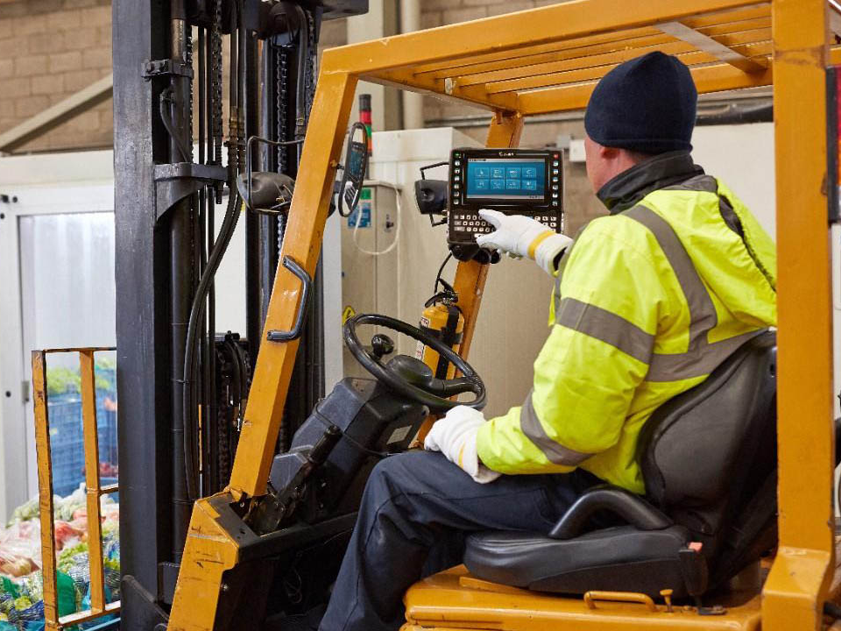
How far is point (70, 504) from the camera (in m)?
5.707
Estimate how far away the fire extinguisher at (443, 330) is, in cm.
336.9
